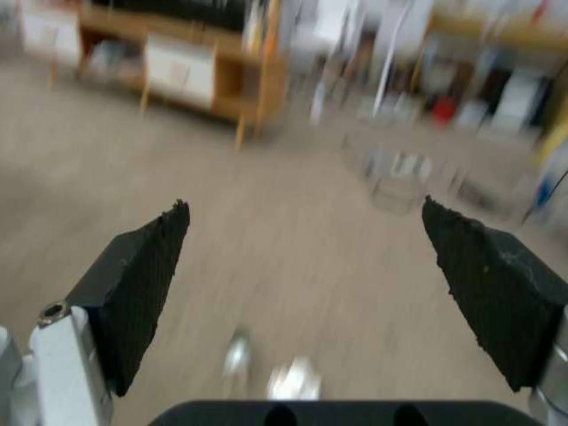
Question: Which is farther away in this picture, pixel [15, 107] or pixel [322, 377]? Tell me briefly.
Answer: Probably pixel [15, 107].

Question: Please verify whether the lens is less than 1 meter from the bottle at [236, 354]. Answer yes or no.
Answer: Yes.

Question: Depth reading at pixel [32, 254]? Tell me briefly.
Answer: Its depth is about 0.80 meters.

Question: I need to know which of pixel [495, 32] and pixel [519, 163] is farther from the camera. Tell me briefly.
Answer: Pixel [495, 32] lies farther out.

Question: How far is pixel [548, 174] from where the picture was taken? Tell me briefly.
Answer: Its depth is about 1.42 meters.

